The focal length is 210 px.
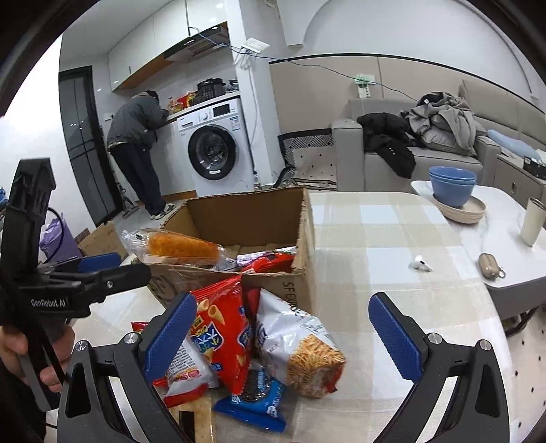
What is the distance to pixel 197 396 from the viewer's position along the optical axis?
0.490ft

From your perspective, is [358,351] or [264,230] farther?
[264,230]

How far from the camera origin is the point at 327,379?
0.131 meters

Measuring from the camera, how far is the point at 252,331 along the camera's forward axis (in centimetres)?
17.6

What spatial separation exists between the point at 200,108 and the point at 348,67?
1.917m

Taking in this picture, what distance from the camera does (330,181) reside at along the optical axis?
2.264m

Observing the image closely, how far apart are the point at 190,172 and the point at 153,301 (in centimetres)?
238.6

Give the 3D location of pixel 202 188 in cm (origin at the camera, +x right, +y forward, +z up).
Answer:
(-96.3, 236.8, 57.5)

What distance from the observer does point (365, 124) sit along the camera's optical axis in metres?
1.330

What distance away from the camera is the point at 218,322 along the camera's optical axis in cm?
15.9

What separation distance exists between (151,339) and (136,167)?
230.5cm

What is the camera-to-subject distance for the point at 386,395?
14.5 centimetres

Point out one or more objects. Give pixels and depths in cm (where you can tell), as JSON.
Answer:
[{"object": "pale cup", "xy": [532, 222]}, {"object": "blue cookie packet", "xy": [256, 402], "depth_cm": 14.4}]

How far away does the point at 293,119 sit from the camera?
2.536 m

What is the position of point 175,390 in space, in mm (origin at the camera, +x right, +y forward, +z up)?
(-95, 129, -136)

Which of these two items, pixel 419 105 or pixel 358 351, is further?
pixel 419 105

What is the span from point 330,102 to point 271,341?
288.7 cm

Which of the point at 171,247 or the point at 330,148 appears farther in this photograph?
the point at 330,148
